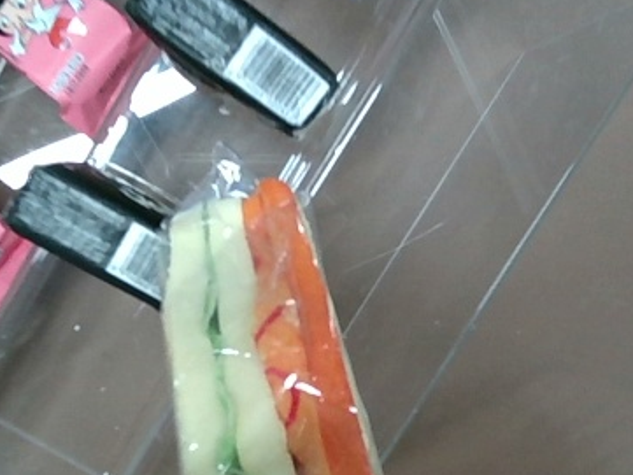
Who's farther from the camera here, the spot at (102,393) or the spot at (39,44)? the spot at (102,393)
Who's farther from the camera here, the spot at (41,195) or the spot at (135,361)? the spot at (135,361)
Who's farther from the camera here, the spot at (311,69) or the spot at (553,318)? the spot at (553,318)
